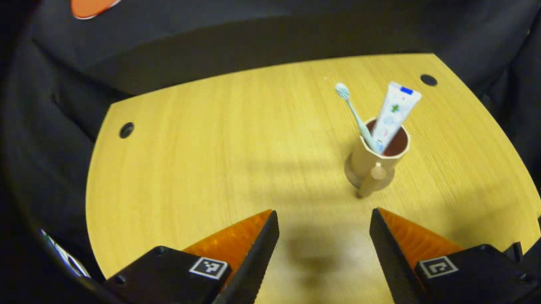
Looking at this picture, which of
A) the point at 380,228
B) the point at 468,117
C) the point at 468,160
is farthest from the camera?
the point at 468,117

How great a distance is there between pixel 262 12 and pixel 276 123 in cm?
20.8

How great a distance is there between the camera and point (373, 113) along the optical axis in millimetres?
322

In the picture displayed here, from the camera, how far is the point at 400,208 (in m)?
0.237

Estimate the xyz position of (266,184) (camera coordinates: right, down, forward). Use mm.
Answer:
(-6, 50, 282)

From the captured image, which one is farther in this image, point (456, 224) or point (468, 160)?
point (468, 160)

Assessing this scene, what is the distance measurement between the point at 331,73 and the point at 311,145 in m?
0.193

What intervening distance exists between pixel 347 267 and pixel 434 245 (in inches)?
6.60

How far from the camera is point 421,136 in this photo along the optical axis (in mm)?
290

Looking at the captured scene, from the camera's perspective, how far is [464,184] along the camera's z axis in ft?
0.729

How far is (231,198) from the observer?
28.2 cm

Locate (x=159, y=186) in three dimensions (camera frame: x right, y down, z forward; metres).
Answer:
(-0.185, 0.065, 0.311)

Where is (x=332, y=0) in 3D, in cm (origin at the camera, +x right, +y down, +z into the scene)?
(7.9, -26.9, 24.3)

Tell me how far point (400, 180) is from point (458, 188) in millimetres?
102

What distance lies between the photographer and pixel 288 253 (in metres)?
0.229

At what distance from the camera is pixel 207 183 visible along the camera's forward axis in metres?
0.302

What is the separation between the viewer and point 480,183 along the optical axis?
21.3cm

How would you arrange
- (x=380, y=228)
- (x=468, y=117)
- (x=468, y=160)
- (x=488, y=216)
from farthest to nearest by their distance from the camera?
(x=468, y=117), (x=468, y=160), (x=488, y=216), (x=380, y=228)

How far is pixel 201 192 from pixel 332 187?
0.184 metres

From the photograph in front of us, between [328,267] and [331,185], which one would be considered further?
[331,185]

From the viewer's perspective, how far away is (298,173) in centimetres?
28.6

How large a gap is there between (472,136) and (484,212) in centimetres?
17.7
